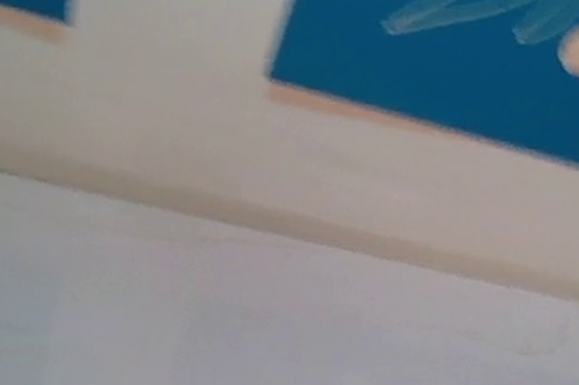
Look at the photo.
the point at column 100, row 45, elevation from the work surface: 11.8 cm
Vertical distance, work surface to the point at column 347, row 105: 12.4 cm
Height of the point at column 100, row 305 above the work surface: 0.0 cm
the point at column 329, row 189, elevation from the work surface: 4.7 cm
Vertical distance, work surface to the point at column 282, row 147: 7.4 cm
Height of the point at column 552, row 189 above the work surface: 10.1 cm
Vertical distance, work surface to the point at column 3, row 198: 0.0 cm
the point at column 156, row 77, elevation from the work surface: 10.4 cm
